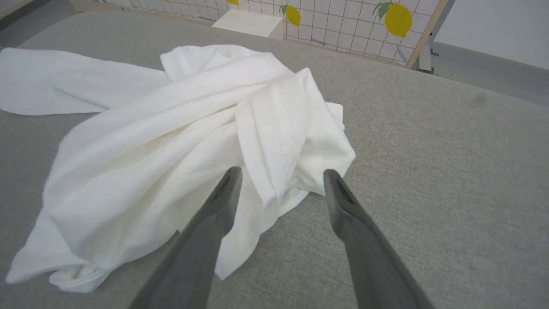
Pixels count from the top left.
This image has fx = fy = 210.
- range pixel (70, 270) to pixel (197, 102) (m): 0.136
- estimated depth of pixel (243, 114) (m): 0.119
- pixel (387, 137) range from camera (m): 0.199
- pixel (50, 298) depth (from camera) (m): 0.137
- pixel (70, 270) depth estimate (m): 0.130
